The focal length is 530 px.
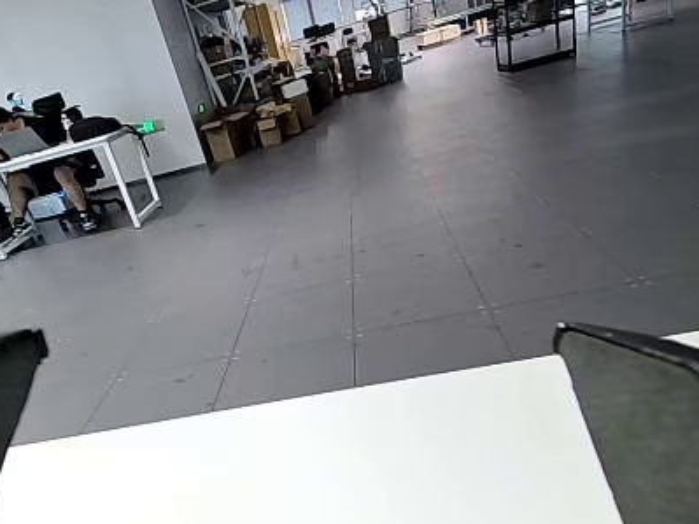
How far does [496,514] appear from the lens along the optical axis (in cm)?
32.9

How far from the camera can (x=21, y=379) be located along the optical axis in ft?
0.299

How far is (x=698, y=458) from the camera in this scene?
0.063 meters

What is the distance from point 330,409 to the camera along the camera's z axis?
0.462 m

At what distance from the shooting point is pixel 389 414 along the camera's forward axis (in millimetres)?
438
